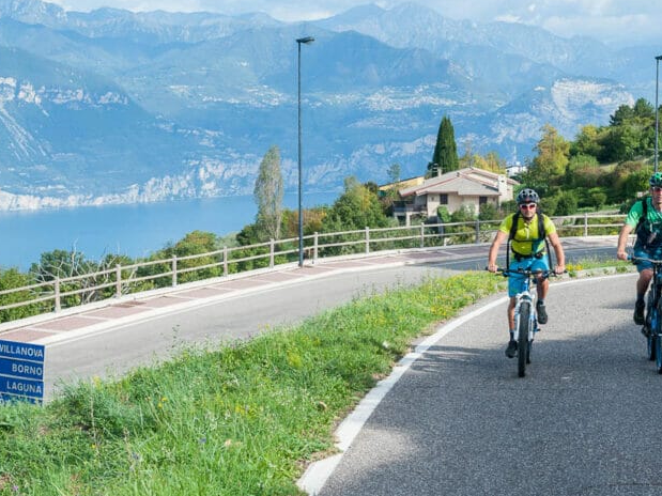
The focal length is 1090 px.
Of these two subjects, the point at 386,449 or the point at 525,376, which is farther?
the point at 525,376

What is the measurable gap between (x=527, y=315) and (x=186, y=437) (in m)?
4.25

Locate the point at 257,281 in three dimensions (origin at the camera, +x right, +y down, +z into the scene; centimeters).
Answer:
(-212, 96, 3161)

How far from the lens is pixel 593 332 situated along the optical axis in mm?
13617

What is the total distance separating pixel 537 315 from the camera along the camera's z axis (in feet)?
35.7

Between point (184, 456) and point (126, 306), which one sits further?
point (126, 306)

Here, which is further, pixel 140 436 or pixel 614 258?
pixel 614 258

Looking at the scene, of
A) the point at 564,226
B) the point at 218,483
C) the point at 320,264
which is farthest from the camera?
the point at 564,226

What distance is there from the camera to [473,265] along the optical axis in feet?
110

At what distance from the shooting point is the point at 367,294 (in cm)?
2335

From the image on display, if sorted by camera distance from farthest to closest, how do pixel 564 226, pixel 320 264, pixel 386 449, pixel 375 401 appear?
1. pixel 564 226
2. pixel 320 264
3. pixel 375 401
4. pixel 386 449

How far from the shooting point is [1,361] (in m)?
12.2

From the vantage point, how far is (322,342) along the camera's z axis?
11.9 metres

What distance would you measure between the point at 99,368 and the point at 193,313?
6269 mm

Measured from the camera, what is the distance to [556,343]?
12.7m

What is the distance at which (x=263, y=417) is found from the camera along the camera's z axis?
775 centimetres

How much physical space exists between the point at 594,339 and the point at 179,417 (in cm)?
665

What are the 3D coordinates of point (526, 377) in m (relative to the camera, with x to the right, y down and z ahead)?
(1.84, 1.22, 10.29)

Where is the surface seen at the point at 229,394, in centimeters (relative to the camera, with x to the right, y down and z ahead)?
(-80, 116, 872)

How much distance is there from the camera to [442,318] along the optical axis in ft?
51.1

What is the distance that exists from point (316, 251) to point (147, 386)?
25.0 m

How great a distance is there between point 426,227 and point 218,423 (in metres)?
34.7

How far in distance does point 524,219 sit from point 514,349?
1.30 metres
